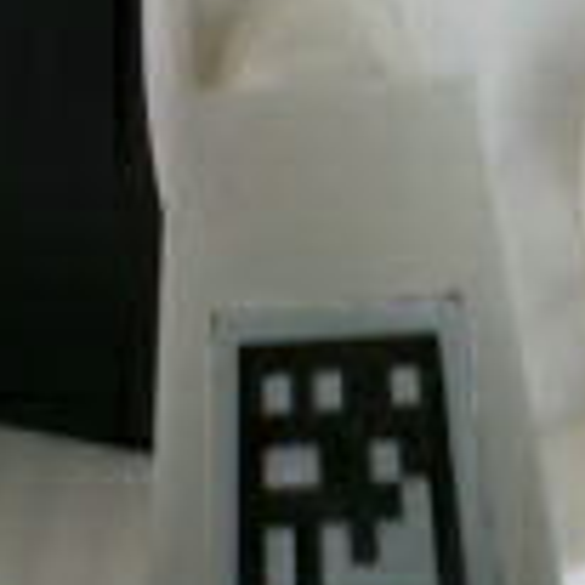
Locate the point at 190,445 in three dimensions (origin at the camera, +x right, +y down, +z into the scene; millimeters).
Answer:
(-9, 8, 81)

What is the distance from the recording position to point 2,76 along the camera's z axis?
5.57 inches

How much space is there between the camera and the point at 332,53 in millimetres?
124

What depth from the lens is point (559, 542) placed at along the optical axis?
141 mm

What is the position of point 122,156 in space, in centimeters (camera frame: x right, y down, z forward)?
(-2.7, -1.2, 14.5)

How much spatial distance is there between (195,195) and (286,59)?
36 millimetres

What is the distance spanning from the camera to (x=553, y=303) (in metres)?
0.146

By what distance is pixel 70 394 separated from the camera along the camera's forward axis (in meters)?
0.157

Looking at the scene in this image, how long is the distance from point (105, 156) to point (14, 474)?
3.6 cm

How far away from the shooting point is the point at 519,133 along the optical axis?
13.8cm

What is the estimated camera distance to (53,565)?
146 mm

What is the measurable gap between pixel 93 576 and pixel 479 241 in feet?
0.272

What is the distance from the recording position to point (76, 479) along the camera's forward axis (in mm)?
156

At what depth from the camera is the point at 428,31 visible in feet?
0.439

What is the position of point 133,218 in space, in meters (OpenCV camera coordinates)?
(-0.026, -0.007, 0.148)
